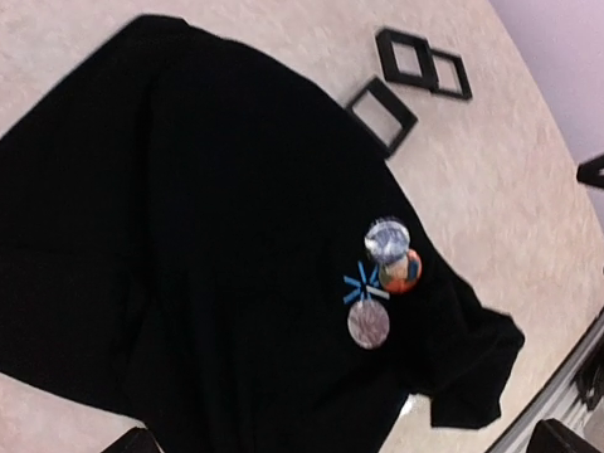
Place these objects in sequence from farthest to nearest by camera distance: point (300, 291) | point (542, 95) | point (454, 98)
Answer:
point (542, 95)
point (454, 98)
point (300, 291)

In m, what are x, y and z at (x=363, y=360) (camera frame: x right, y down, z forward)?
(0.053, 0.119, 0.377)

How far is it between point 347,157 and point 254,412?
22.8cm

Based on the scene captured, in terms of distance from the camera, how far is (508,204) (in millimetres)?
523

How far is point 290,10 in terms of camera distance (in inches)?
17.71

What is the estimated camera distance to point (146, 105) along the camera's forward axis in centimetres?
35.0

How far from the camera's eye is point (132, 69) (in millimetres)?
347

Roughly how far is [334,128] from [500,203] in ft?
0.864

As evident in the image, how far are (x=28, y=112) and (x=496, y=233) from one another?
511 millimetres

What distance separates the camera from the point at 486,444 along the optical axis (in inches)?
16.43

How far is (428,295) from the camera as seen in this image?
1.272ft

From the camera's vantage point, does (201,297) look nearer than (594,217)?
Yes

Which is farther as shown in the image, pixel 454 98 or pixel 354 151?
pixel 454 98

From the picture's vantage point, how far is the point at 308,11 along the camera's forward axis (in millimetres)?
461

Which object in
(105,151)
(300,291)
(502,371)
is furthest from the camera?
(502,371)

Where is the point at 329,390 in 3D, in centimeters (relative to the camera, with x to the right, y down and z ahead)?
(2.2, 14.0, 35.8)

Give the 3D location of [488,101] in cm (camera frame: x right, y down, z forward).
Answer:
(25.9, -17.6, 56.0)

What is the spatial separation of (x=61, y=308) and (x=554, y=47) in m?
0.809

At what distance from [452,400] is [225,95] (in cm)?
36.4

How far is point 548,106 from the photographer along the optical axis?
69.7 centimetres

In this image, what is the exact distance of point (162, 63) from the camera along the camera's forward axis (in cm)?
35.1

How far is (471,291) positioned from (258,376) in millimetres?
233

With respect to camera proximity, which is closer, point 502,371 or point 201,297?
point 201,297
